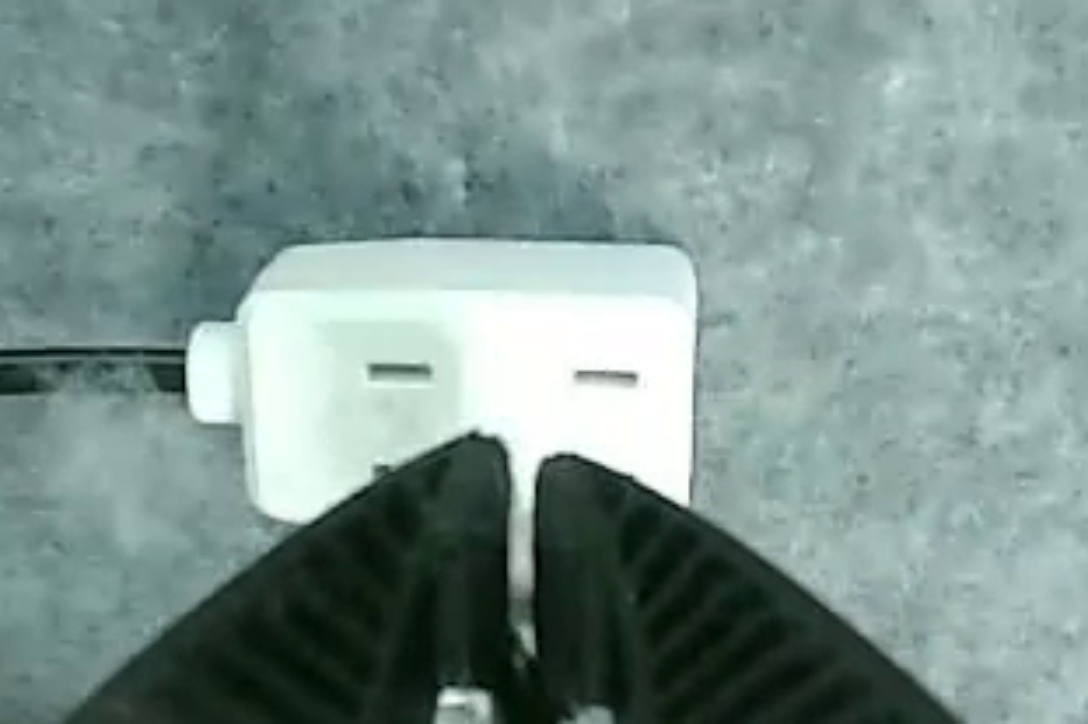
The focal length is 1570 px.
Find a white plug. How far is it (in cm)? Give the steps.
Location: (369, 351)
Opposite edges: (187, 383), (694, 375)
Apparent size = sqrt((694 - 187)**2 + (383 - 375)**2) = 507 px
Real size ~ 5.7 cm
Distance = focal length * real size / apparent size = 1570 * 5.7 / 507 = 17.7 cm
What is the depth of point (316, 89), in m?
0.177
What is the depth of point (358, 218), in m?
0.181
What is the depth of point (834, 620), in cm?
10.7
